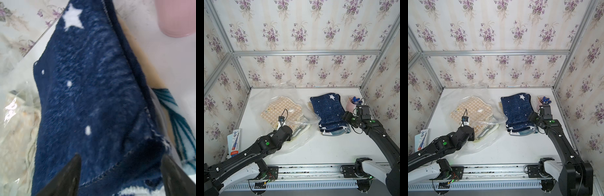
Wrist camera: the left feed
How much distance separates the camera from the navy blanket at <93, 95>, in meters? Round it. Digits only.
0.16

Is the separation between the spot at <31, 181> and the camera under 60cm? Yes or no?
yes

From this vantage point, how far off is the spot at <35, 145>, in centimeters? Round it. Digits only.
36

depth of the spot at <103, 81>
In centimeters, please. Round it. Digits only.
15

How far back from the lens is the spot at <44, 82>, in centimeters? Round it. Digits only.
27

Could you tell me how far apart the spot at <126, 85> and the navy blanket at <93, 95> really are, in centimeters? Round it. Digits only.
5

